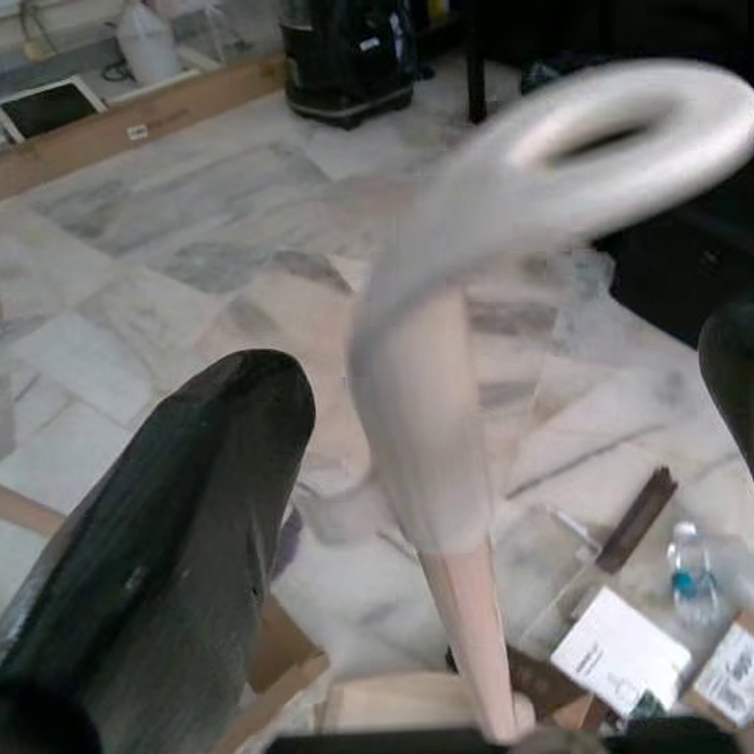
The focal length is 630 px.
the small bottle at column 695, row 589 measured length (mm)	124
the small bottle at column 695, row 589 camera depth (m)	0.744
